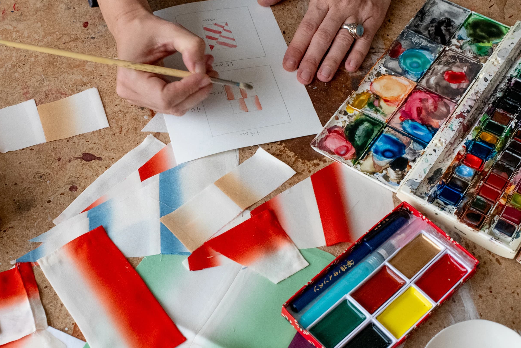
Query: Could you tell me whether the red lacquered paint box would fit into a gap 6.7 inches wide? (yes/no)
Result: Yes.
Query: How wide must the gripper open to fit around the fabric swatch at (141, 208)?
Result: 3.2 inches.
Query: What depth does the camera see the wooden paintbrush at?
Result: 21.3 inches.
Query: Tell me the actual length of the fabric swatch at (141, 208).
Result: 8.9 inches.
